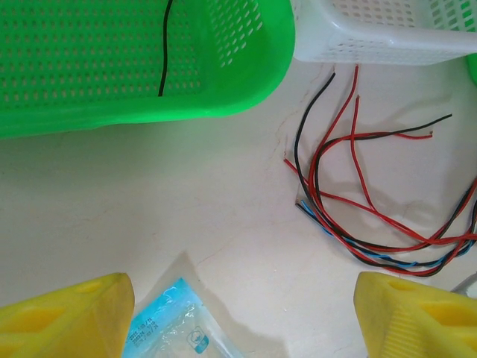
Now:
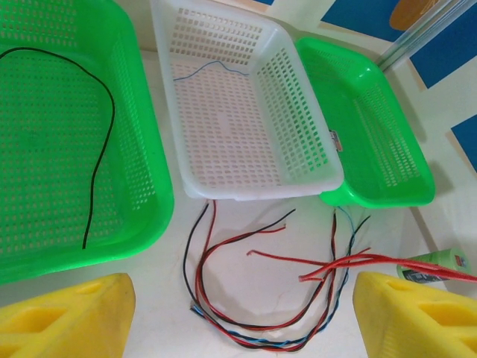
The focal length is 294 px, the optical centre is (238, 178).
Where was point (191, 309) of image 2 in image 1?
[297, 205]
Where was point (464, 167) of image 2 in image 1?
out of view
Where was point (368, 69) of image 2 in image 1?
out of view
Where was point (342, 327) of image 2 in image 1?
out of view
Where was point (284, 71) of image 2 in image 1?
out of view
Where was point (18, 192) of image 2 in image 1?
[70, 32]
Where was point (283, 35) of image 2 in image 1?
out of view
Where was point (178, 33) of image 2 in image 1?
out of view
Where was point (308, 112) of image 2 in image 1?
out of view
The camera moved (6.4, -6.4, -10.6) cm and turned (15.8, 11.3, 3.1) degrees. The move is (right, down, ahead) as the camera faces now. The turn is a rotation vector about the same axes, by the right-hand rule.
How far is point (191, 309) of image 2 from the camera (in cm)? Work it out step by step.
Same point in image 1: (297, 205)
Lens distortion: small
With the camera's turn undone = (297, 205) rotated by (-15.8, -11.3, -3.1) degrees = (243, 288)
Shift in x = 243 - 191 = 52 px
Pixels from centre = 243 - 238 = 5 px
Depth = (focal length · move right - pixels from centre · move ahead) / shift = (294 · 6.4 - 5 · (-10.6)) / 52 = (1881.6 - (-53)) / 52 = 1934.6 / 52 = 37.2 cm
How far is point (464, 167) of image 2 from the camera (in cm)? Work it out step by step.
Same point in image 1: out of view, so can't triangulate
Estimated depth ≈ 64.2 cm
